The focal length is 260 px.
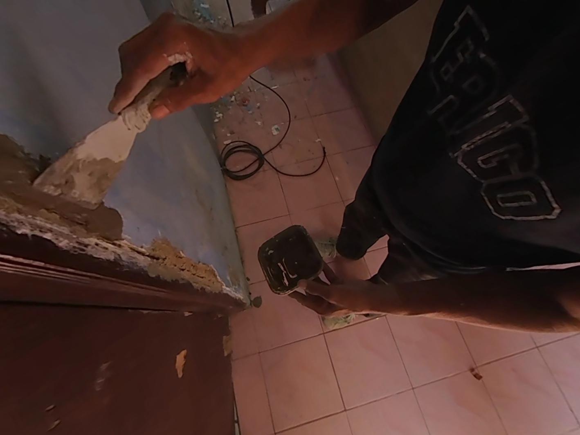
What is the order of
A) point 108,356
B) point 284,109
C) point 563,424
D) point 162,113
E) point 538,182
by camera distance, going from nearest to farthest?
point 538,182 < point 162,113 < point 108,356 < point 563,424 < point 284,109

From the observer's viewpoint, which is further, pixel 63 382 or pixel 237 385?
pixel 237 385

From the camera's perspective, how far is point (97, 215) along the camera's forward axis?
29.0 centimetres

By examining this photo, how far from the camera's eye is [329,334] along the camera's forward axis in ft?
3.928

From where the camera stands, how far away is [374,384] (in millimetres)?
1109

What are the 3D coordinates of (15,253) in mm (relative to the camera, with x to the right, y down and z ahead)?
(-204, 27, 192)

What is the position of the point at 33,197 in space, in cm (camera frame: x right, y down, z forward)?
(-21.5, -1.7, 21.7)

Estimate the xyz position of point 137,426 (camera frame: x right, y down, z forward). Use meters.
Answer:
(-0.253, 0.346, 0.428)

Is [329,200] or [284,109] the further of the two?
[284,109]

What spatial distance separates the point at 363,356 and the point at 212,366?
0.668 metres

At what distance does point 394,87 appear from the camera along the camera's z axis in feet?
4.926

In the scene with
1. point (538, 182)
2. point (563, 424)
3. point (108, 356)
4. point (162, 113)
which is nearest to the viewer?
point (538, 182)

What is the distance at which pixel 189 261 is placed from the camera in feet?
1.815

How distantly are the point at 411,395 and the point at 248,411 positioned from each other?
2.287 feet

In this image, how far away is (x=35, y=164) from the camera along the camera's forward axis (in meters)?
0.222

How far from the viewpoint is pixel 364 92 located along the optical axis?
154.7 cm

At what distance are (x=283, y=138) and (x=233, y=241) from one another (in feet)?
2.267

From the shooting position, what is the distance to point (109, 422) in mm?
372

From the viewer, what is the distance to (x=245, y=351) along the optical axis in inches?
45.16

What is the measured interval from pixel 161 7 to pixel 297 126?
83.2 cm

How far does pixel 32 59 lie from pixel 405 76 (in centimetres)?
165.7

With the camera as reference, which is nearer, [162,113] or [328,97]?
[162,113]

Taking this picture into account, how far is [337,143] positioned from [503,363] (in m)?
1.302
